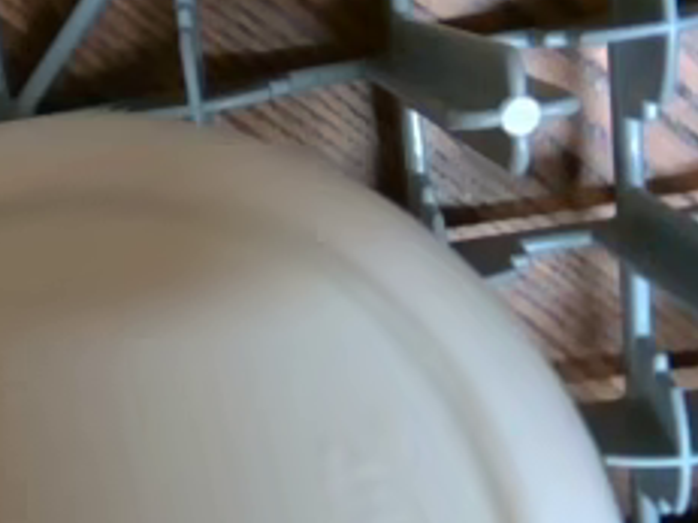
In camera coordinates, the spot at pixel (487, 394) has a depth of 6.8 centimetres.
The range from the camera to the spot at pixel (273, 451) is 6.2 centimetres.
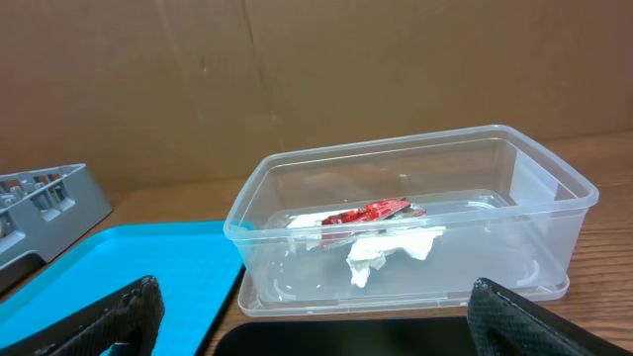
In camera coordinates, the spot at pixel (193, 165) has a depth of 67.6 centimetres.
The range from the camera to the spot at pixel (78, 274) is 45.4 centimetres.
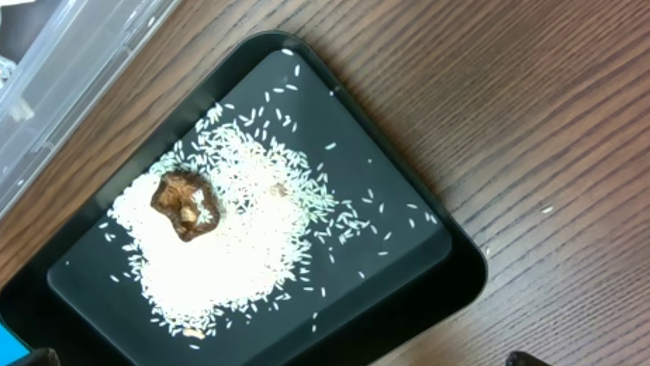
In camera coordinates, the spot at pixel (300, 235) has a depth of 29.2 centimetres.
The range from the camera to the spot at pixel (144, 245) is 30.0 centimetres.
